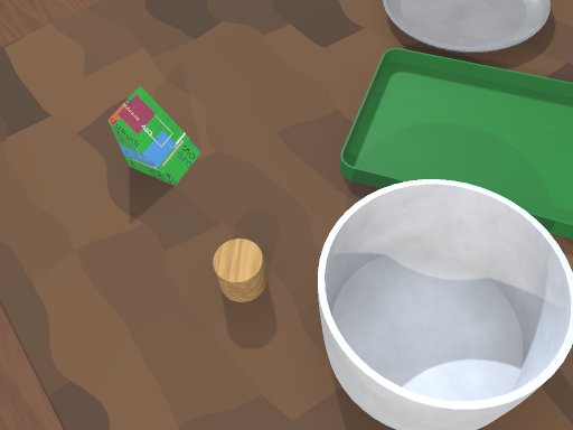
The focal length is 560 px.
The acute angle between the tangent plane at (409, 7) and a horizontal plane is 0 degrees.
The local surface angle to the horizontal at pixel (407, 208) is 88 degrees.
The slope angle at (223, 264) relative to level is 0 degrees.
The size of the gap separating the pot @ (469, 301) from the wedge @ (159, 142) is 19cm.
